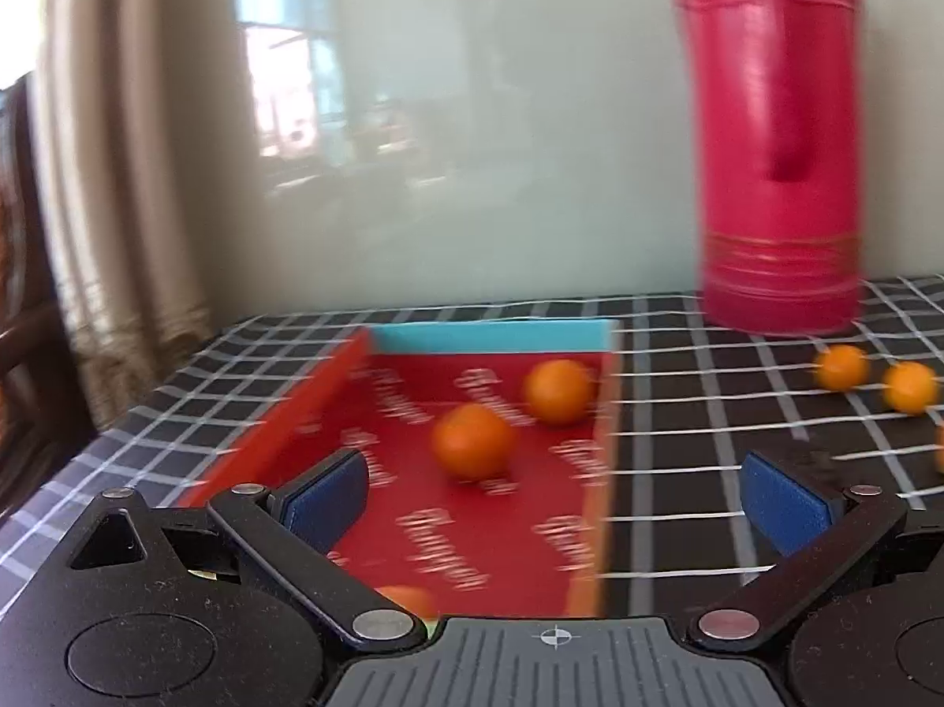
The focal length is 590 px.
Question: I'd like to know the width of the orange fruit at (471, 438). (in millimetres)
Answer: 42 mm

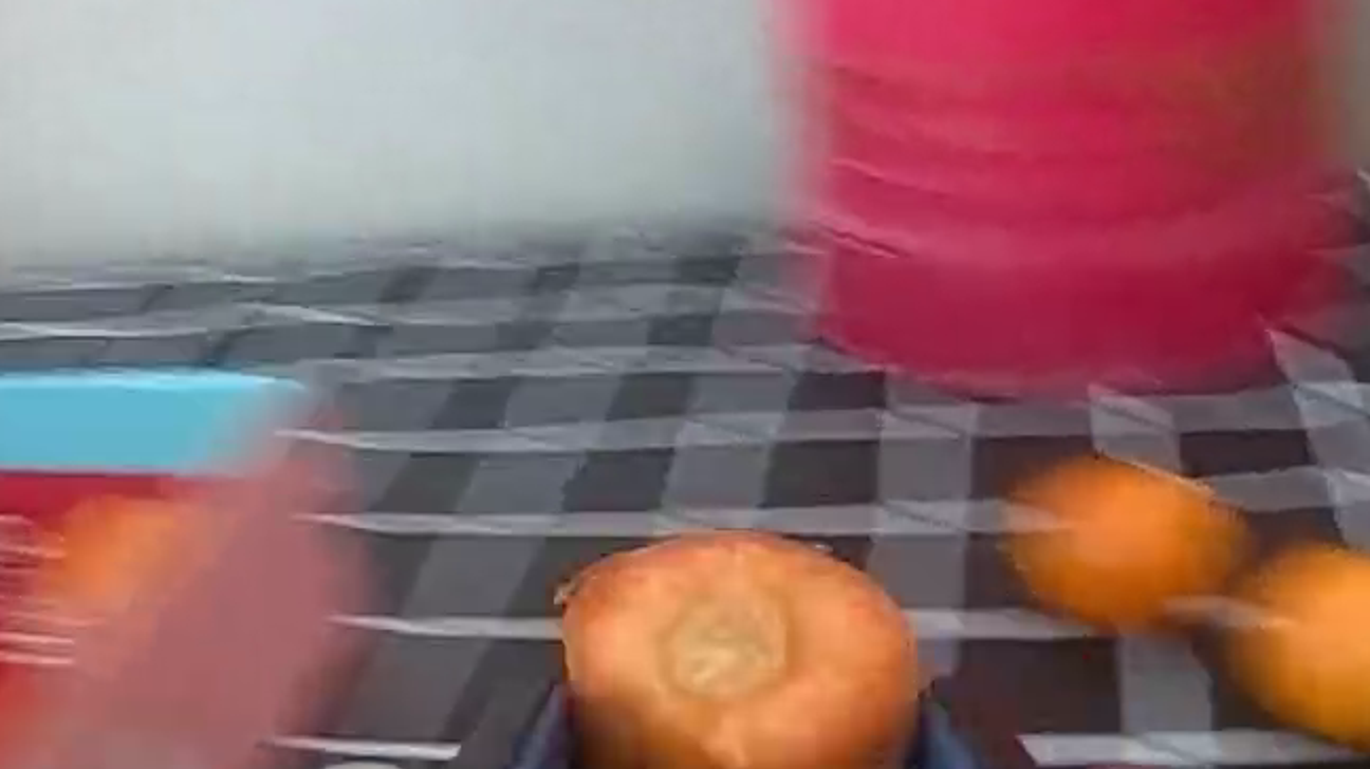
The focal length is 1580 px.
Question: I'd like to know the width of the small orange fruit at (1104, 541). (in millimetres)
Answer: 41 mm

